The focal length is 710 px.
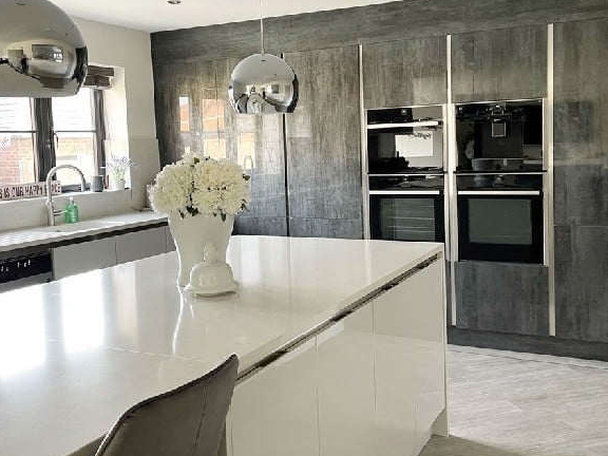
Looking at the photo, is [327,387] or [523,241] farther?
[523,241]

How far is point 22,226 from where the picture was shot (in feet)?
16.0

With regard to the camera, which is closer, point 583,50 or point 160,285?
point 160,285

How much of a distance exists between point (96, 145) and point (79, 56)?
13.2 feet

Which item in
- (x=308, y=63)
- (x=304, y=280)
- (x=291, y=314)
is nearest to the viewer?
(x=291, y=314)

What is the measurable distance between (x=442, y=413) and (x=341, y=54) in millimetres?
2746

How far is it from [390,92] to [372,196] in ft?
2.52

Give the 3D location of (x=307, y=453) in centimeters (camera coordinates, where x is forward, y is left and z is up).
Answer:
(207, -1, -65)

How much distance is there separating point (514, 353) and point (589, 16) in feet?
7.27

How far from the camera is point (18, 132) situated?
500cm

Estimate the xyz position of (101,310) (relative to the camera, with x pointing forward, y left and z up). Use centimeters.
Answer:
(224, 63, -26)

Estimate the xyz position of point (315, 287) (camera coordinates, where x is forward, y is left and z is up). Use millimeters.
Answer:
(2465, -38, -206)

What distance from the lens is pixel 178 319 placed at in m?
2.11

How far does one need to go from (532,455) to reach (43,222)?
3.55 m

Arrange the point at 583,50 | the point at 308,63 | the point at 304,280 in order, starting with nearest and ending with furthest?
1. the point at 304,280
2. the point at 583,50
3. the point at 308,63

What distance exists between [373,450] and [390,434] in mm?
181

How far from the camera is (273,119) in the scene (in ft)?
17.9

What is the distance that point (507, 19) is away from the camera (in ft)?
14.9

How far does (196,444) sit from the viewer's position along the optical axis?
1370 millimetres

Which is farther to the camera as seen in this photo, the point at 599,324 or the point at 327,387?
the point at 599,324

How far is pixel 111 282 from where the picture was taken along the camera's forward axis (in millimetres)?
2701

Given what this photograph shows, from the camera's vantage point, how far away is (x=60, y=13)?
5.90ft

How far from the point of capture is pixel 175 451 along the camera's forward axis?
1309 mm
